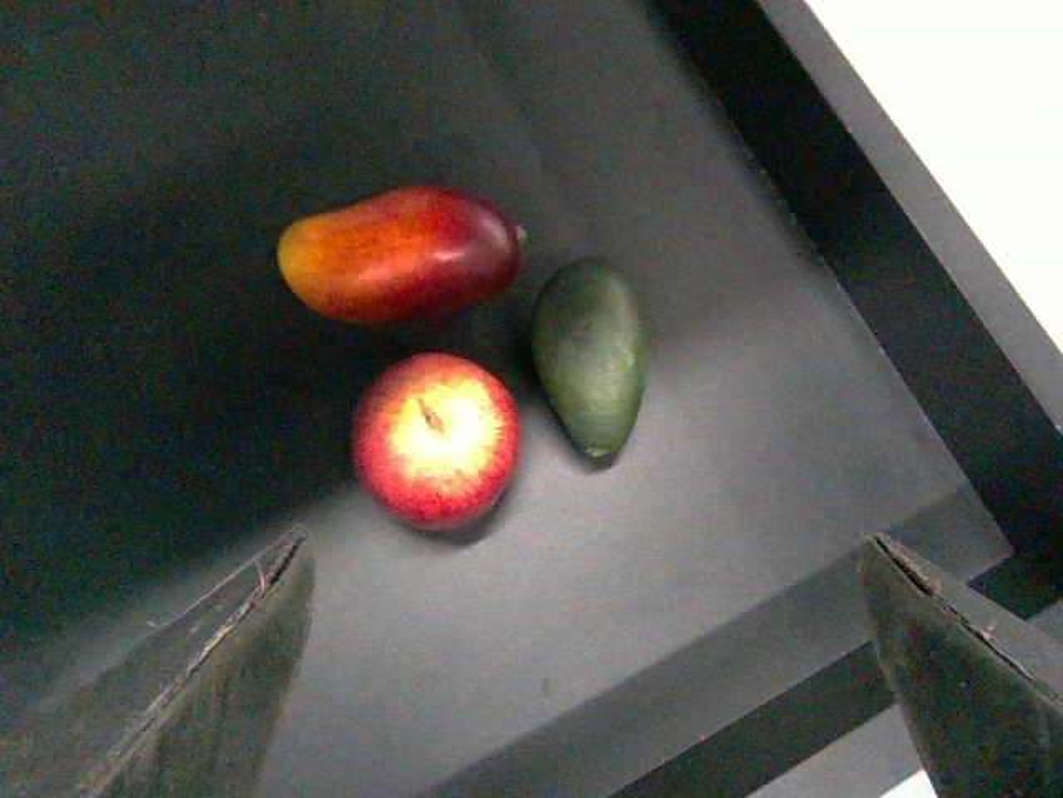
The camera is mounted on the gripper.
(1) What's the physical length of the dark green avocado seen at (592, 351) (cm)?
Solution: 10.2 centimeters
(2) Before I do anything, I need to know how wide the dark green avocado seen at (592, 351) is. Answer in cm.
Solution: 5.5 centimeters
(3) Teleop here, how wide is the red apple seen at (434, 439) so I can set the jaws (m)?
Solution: 0.071 meters
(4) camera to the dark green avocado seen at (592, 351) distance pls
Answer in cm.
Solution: 32.5 centimeters
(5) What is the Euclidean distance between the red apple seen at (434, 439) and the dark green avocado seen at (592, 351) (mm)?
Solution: 96 millimeters
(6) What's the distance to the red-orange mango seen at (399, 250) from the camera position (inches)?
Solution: 12.6 inches
